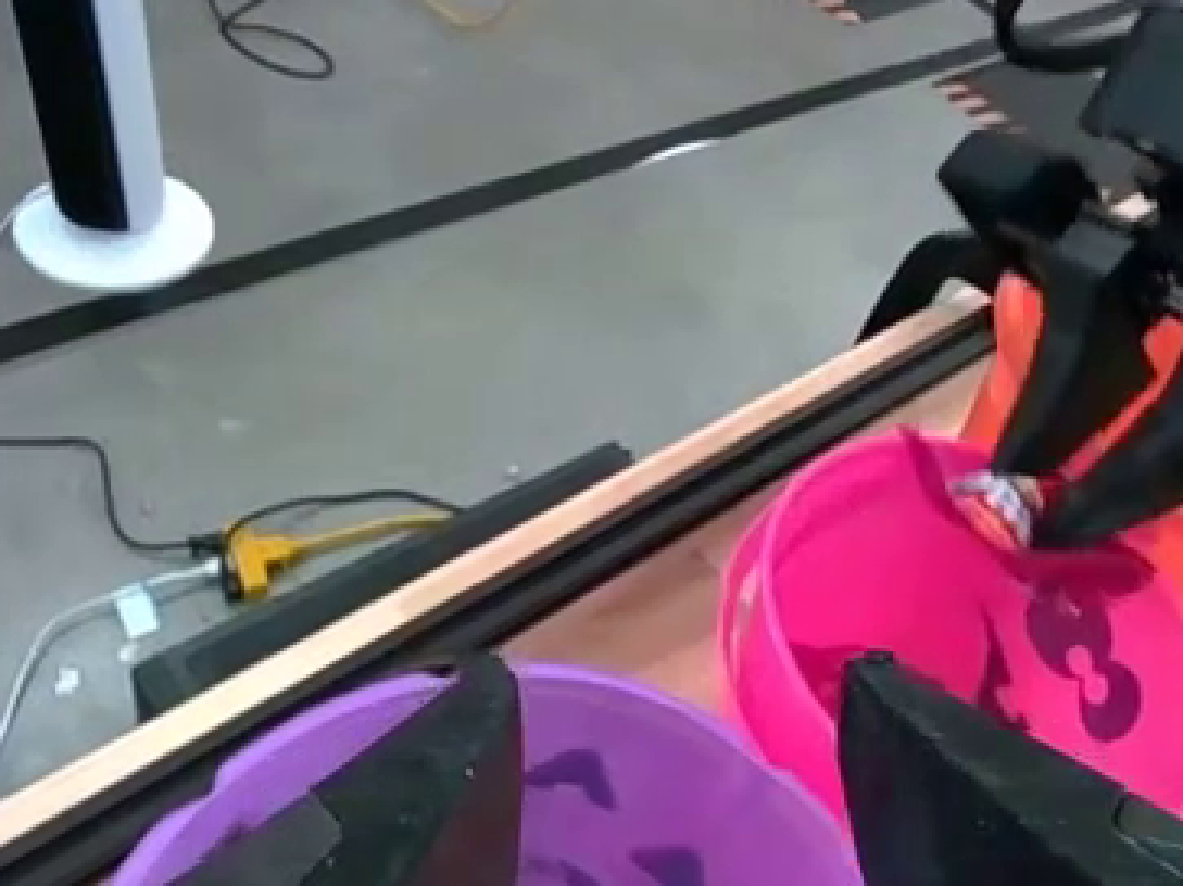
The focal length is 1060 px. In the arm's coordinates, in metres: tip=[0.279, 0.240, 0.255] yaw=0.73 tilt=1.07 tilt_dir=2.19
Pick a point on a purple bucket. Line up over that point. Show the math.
Purple bucket: at (614, 868)
Where the gripper would land: below the image
Gap right in the image ~ 0.035 m
Gap up in the image ~ 0.064 m
Image right, in the arm's axes = (cos(yaw), sin(yaw)) = (cos(0.73), sin(0.73)) = (0.745, 0.667)
Image up, in the arm's axes = (-sin(yaw), cos(yaw)) = (-0.667, 0.745)
Move = gap right * image right + gap up * image up = 0.035 * (0.745, 0.667) + 0.064 * (-0.667, 0.745) = (-0.017, 0.071) m
New position = tip + move = (0.279, 0.240) + (-0.017, 0.071) = (0.262, 0.311) m
Length of the move = sqrt((-0.017)**2 + 0.071**2) = 0.073 m
Lined up before the move (within 0.02 m)? 0.073 >= 0.02, so no
